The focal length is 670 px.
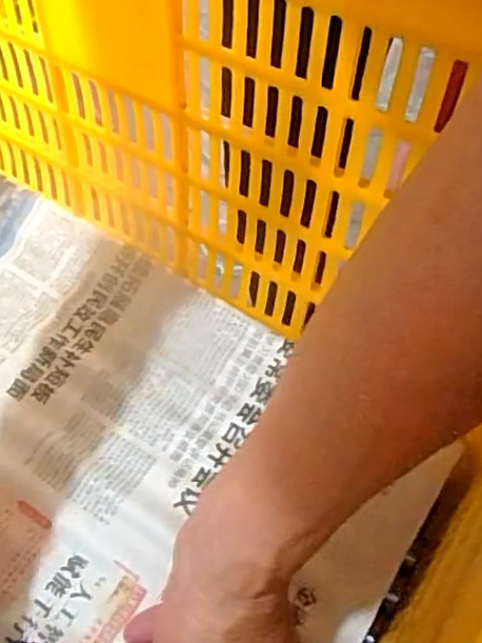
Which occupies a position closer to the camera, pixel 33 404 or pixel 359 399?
pixel 359 399

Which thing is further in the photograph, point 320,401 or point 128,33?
point 128,33

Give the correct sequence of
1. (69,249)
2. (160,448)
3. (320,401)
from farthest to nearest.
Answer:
(69,249) → (160,448) → (320,401)

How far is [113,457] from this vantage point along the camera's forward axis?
1.330 feet

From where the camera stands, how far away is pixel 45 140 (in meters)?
0.48

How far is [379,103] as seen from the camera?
0.30m

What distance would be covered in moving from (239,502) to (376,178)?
0.17 metres

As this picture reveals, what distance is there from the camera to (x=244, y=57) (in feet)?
1.06

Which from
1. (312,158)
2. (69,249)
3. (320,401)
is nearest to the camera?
(320,401)

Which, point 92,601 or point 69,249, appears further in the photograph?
point 69,249

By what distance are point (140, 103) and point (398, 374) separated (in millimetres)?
260

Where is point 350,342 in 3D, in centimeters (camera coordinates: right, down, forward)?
(3.5, 0.7, 21.6)

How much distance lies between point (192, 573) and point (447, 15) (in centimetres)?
23.4

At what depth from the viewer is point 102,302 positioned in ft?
1.51

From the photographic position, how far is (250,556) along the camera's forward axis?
24.3 centimetres

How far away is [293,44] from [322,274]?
0.449 ft

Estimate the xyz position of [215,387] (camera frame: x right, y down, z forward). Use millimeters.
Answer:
(-17, 42, 429)

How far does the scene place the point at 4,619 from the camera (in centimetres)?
35.4

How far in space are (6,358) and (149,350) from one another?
0.09 m

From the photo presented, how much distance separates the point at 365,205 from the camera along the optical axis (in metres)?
0.34

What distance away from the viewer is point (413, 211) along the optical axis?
19.6 centimetres

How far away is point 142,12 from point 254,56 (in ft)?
0.22

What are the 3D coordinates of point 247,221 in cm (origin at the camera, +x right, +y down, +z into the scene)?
(0.4, -6.1, 40.6)
